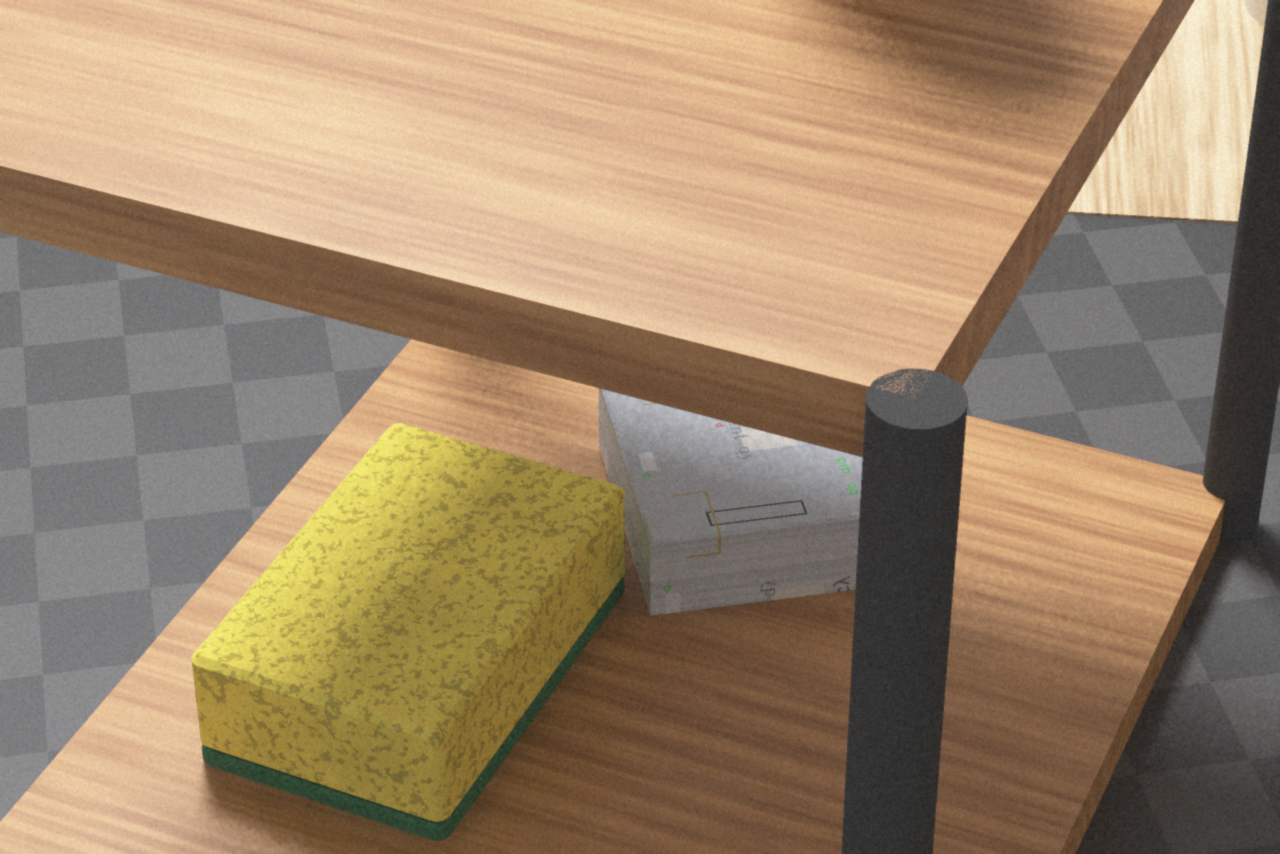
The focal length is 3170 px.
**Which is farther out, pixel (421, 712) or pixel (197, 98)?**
pixel (421, 712)

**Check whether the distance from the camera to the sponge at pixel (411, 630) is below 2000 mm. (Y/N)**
Y

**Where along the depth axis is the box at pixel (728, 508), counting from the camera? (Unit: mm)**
~892 mm

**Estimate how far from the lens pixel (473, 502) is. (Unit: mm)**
~877 mm

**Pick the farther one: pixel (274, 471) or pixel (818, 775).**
pixel (274, 471)

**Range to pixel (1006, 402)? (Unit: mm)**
~1005 mm

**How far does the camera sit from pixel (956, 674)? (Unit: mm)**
~878 mm

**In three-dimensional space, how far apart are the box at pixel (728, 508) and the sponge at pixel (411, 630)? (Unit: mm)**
~108 mm

